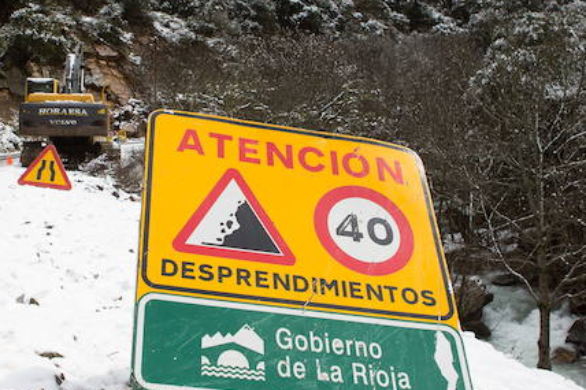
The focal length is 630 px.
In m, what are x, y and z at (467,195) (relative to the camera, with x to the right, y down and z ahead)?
(5.00, -0.08, 19.30)

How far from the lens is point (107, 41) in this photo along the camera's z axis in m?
37.0

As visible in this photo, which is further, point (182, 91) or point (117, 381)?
point (182, 91)

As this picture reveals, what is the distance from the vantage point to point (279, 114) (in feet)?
74.1

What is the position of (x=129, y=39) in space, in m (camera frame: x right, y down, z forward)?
(-10.47, -9.97, 38.28)

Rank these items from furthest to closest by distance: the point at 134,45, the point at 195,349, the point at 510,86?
1. the point at 134,45
2. the point at 510,86
3. the point at 195,349

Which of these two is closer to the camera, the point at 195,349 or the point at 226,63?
the point at 195,349

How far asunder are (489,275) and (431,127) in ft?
15.6

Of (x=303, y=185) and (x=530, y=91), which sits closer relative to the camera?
(x=303, y=185)

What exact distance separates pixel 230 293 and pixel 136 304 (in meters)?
0.51

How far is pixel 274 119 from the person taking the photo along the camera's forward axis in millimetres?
22481

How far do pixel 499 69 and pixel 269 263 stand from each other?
59.2 ft

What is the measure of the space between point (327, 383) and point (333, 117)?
18785 mm

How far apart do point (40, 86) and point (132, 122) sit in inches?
734

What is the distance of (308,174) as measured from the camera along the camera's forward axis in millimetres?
3745

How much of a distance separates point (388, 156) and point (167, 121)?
4.71 feet

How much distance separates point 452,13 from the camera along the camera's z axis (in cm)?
5522

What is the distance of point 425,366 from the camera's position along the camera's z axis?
3.48 m

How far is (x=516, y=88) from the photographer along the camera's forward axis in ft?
55.5

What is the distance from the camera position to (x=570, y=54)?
17558 mm

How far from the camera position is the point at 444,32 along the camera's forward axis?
152ft

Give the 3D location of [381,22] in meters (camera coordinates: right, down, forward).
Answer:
(6.60, -13.12, 47.46)

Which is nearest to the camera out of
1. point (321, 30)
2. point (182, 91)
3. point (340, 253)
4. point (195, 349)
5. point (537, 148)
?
point (195, 349)
